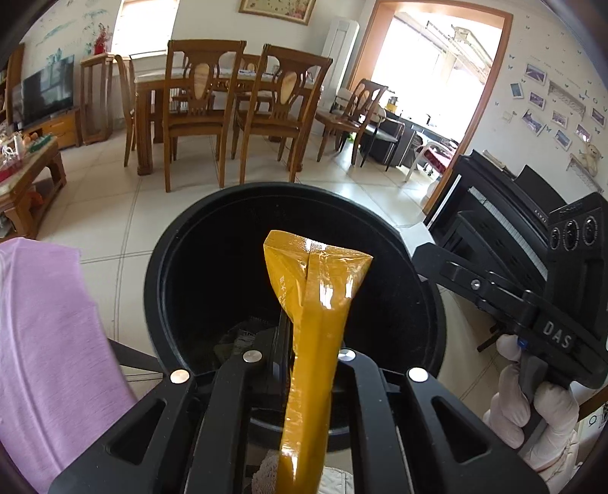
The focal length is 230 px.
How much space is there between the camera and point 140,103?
105.2 cm

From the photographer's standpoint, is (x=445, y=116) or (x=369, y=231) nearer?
(x=369, y=231)

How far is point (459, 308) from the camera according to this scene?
1.26 m

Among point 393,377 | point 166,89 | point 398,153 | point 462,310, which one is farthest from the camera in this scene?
point 398,153

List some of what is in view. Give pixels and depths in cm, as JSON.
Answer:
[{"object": "yellow wrapper", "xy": [315, 304], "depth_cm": 7.9}, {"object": "black bin", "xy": [160, 304], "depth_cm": 13.3}]

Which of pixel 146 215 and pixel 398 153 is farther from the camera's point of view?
pixel 398 153

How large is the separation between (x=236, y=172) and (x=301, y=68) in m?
0.93

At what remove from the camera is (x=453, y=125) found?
2.91 meters

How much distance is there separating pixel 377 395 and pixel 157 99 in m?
2.20

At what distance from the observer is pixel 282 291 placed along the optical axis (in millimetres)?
97

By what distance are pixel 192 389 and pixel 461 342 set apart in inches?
58.93

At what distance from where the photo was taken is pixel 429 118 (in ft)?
9.38

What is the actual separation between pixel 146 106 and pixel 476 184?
2246 millimetres

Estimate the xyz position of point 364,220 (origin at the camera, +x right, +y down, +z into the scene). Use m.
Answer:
(0.088, -0.046, 0.301)

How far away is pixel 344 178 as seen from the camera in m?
2.14

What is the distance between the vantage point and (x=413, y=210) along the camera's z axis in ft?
6.82

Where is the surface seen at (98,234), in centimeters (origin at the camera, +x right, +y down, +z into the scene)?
(-113.5, -11.3, 96.6)

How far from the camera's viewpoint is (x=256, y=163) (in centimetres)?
191.8
